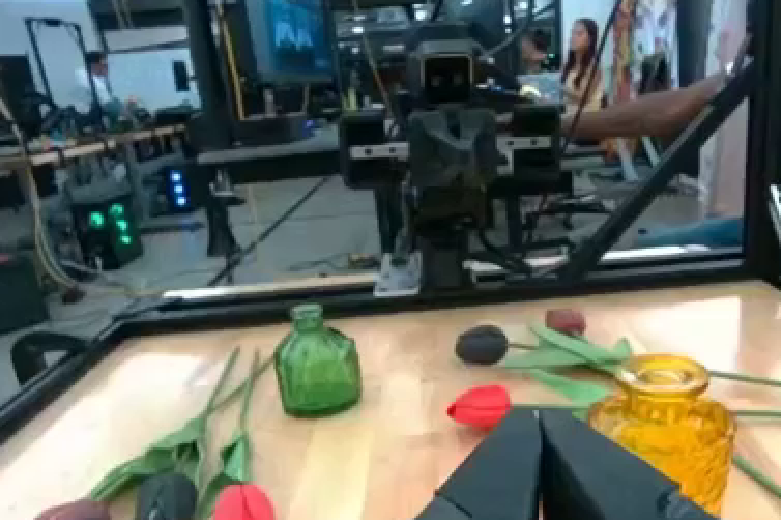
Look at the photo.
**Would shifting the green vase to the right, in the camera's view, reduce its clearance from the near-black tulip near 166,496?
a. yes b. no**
b.

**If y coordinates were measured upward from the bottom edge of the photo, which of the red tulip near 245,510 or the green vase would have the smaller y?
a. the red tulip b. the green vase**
a.

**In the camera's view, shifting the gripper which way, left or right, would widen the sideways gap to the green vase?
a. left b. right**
b.

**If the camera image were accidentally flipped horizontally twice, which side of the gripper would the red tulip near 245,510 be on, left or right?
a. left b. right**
a.

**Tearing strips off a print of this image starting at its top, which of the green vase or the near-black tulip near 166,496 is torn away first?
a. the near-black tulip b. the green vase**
b.

